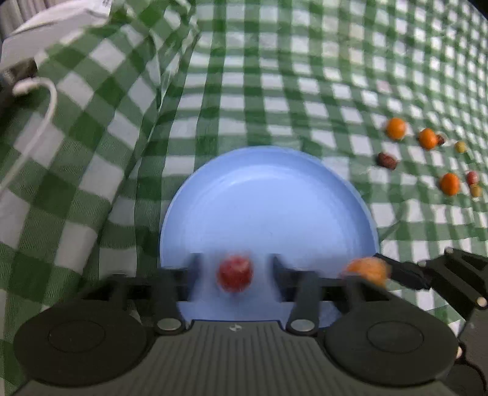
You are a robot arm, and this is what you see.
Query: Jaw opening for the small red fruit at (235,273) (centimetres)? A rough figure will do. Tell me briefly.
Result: My estimate is 3 cm.
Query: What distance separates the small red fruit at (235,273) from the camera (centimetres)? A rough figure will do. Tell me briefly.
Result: Estimated at 17 cm.
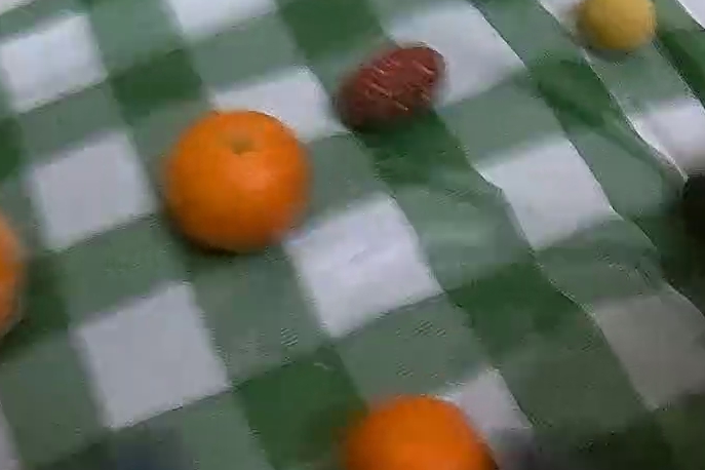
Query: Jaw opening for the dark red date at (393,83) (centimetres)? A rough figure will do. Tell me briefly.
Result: My estimate is 2 cm.
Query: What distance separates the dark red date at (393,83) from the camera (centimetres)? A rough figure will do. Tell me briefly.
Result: Estimated at 21 cm.
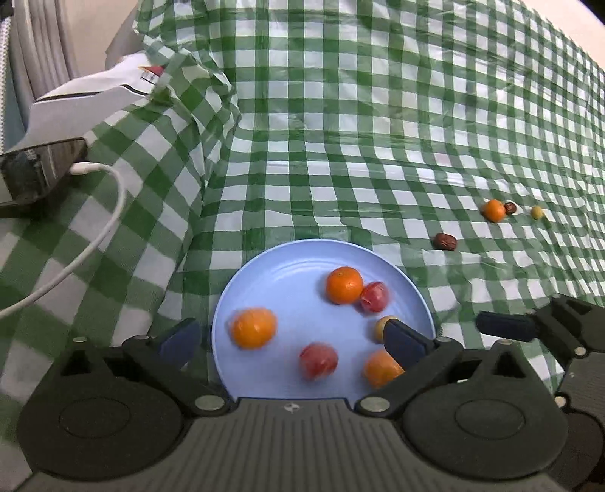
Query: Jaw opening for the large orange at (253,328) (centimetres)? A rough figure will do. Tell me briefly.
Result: My estimate is 4 cm.
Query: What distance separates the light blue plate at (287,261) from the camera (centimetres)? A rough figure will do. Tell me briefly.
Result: Estimated at 28 cm.
